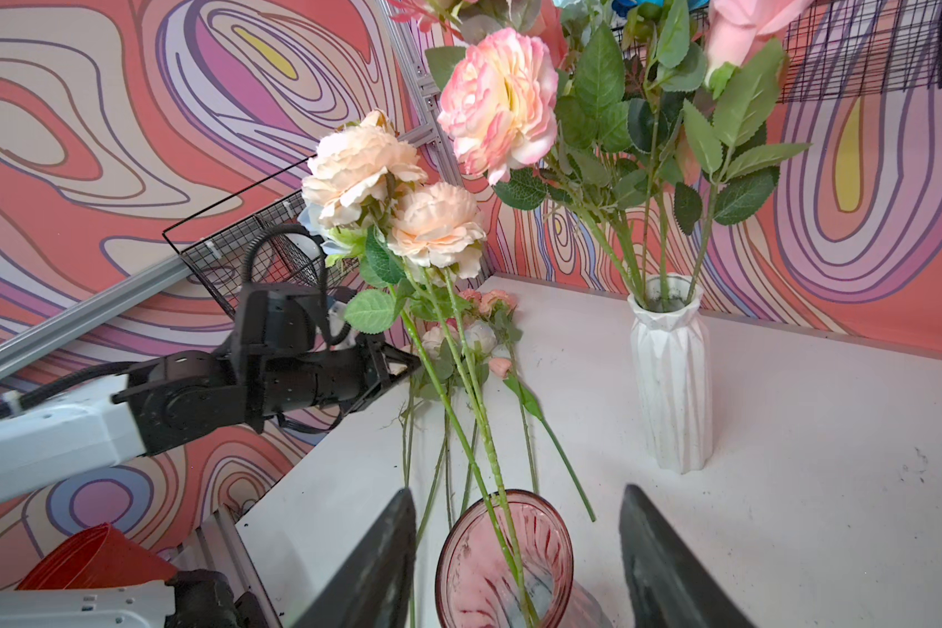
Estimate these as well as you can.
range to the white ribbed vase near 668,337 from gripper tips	31.7 centimetres.
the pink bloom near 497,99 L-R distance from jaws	0.4 centimetres left.
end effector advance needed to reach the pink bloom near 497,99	16.0 centimetres.
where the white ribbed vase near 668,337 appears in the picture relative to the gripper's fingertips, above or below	Above.
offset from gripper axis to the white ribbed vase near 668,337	16.0 centimetres right, 11.5 centimetres down.
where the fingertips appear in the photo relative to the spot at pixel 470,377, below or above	Below.
